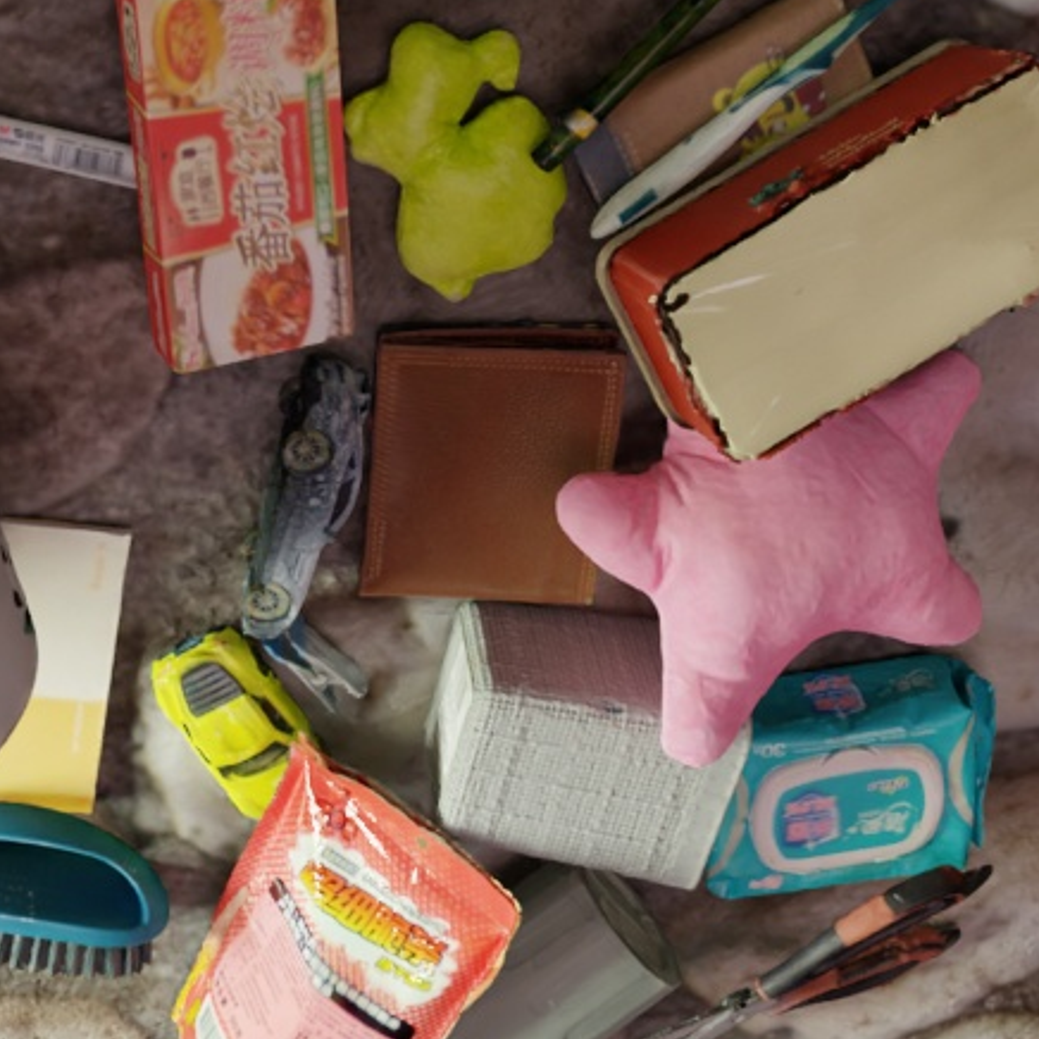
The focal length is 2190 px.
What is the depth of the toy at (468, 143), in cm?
82.4
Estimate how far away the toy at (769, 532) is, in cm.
87.3
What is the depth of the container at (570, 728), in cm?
92.5
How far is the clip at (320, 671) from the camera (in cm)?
93.2
